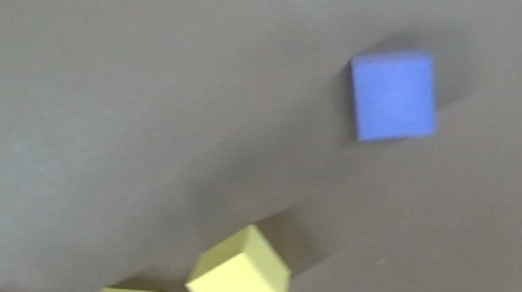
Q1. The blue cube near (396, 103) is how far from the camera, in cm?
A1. Maybe 43.7 cm.

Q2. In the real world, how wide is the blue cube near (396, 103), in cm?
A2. Maybe 6.0 cm.

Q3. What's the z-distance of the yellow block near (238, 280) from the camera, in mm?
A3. I'd estimate 487 mm.

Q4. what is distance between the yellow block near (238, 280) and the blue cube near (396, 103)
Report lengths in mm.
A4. I get 202 mm.

